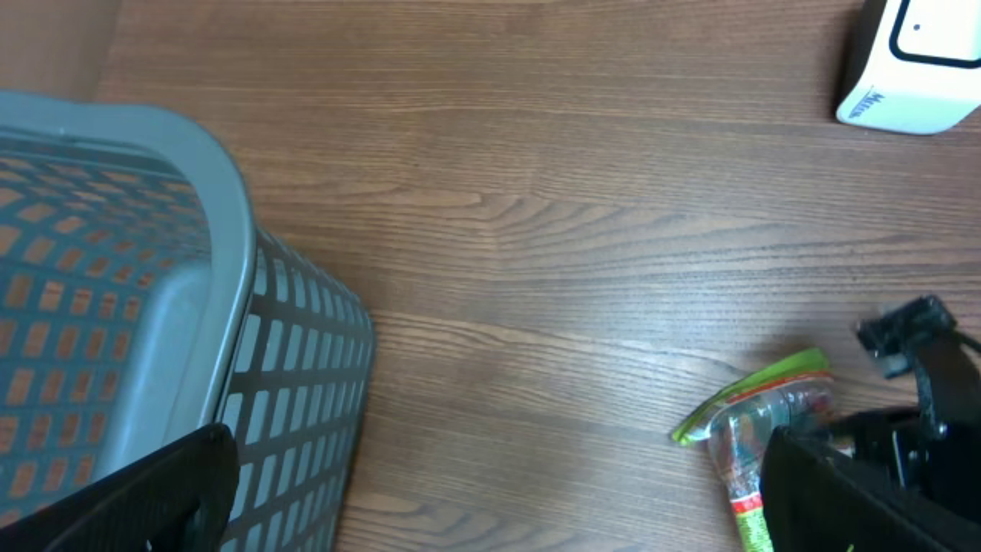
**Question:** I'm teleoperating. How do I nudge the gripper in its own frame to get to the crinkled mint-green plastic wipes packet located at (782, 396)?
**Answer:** Right by 0.219 m, then down by 0.172 m, then forward by 0.226 m.

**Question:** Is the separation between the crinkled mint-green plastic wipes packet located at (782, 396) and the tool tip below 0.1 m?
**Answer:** No.

